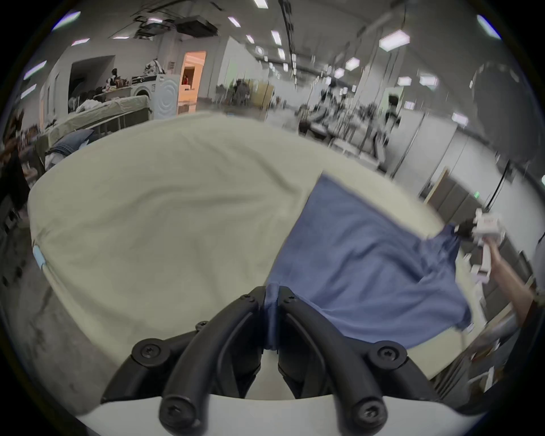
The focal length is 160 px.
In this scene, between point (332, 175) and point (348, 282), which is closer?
point (348, 282)

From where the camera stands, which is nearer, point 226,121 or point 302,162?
point 302,162

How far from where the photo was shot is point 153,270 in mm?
137

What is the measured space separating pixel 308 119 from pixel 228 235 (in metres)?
4.06

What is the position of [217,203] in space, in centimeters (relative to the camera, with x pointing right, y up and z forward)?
(-8.6, 2.3, 23.8)

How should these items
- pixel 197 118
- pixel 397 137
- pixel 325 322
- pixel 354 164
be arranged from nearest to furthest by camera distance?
pixel 325 322, pixel 197 118, pixel 354 164, pixel 397 137

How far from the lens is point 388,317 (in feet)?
0.48

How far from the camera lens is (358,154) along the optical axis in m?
1.41

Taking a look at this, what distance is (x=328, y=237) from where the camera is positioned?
0.822 ft

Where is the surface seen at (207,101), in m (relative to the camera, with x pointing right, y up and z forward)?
(-2.761, 5.024, 5.340)

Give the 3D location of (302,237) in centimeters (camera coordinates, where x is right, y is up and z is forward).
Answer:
(4.4, -2.7, 23.5)

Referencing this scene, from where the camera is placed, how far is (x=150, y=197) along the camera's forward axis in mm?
204

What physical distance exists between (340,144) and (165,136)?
154.4 centimetres

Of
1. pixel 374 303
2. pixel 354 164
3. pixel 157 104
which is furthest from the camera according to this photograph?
pixel 157 104

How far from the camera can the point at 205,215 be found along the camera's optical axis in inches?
8.43

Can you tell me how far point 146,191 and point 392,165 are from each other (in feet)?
13.79

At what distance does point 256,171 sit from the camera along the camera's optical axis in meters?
0.35

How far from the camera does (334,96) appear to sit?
111.18 inches

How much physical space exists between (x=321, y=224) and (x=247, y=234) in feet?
0.43

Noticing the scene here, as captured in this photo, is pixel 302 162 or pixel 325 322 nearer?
pixel 325 322

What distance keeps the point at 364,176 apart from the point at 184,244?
30.13 inches

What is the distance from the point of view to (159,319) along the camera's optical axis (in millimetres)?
105

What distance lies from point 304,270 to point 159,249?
180 mm
